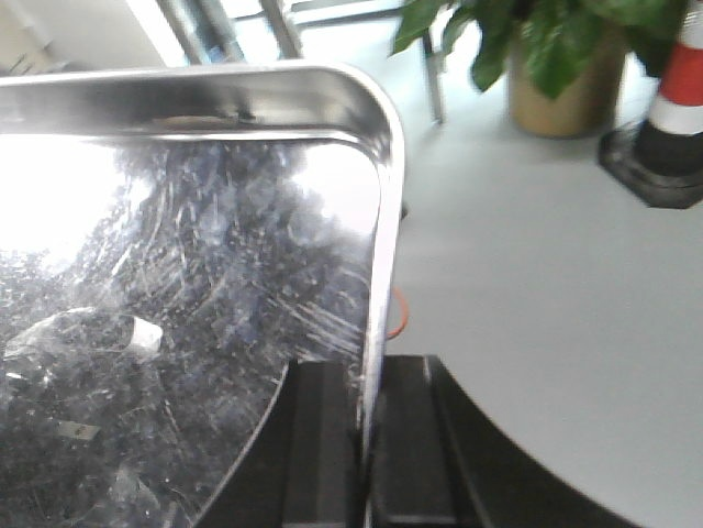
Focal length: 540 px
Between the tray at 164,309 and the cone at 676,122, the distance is 134 cm.
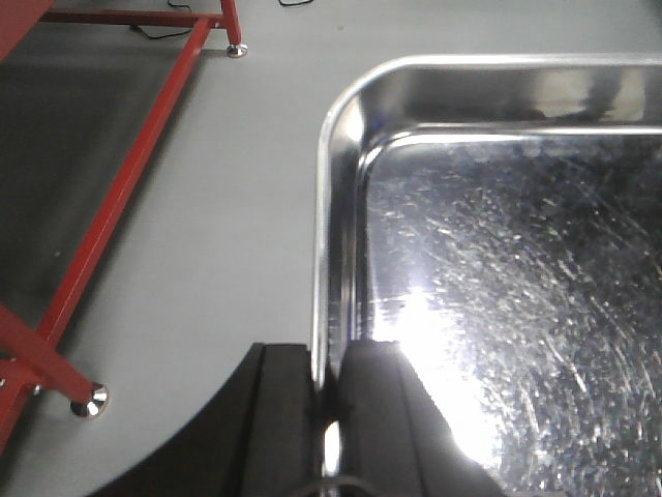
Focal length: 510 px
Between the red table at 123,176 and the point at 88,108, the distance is 57 cm.
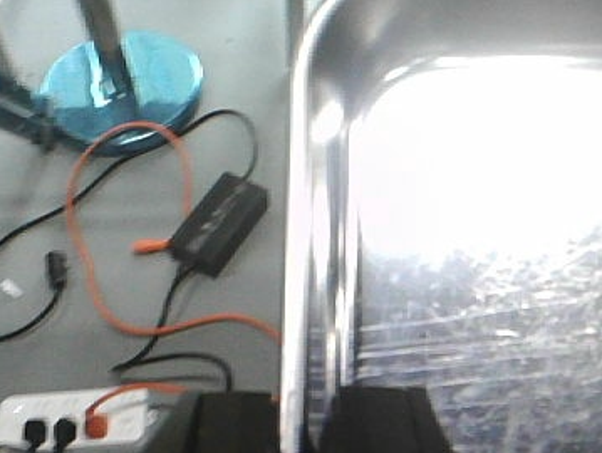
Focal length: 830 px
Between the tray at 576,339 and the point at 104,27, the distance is 128 cm.
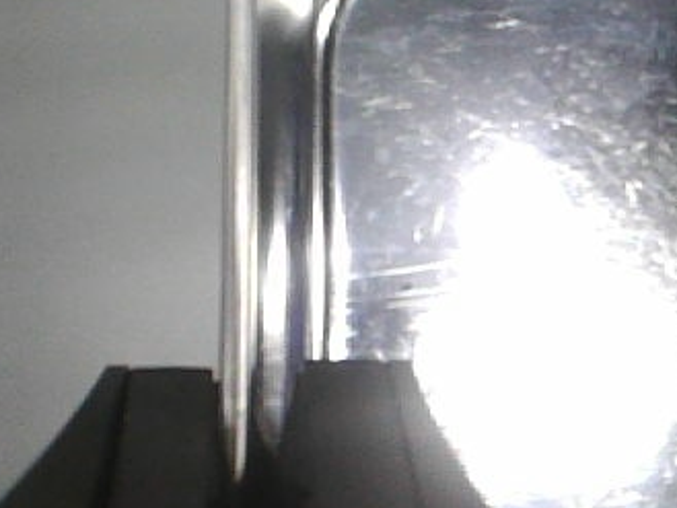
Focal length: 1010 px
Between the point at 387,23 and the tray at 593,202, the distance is 5 cm.
